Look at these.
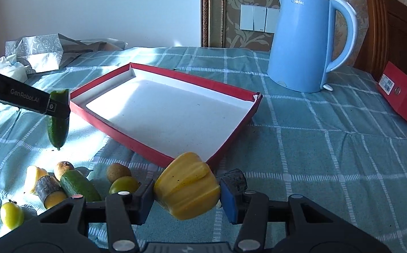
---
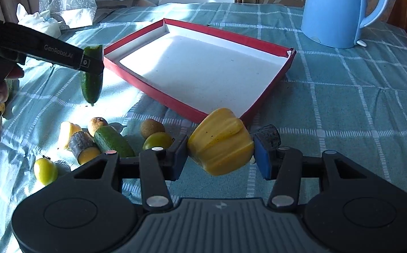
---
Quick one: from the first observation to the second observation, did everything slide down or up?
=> Up
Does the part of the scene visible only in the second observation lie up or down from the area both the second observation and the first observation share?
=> Down
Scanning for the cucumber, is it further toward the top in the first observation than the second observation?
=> No
